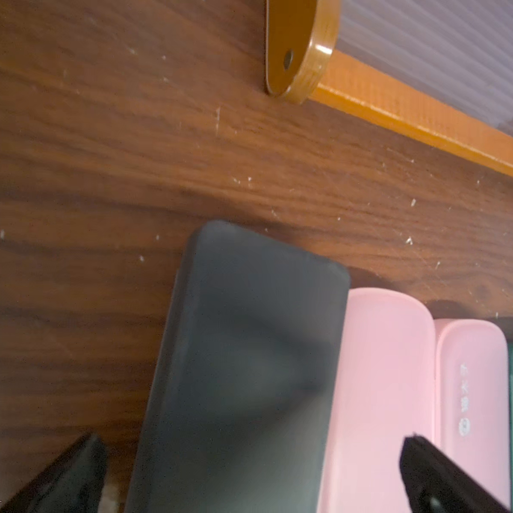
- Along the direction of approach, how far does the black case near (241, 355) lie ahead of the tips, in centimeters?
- Approx. 1.8 centimeters
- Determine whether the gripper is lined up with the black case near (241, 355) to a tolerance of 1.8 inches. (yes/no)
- Yes
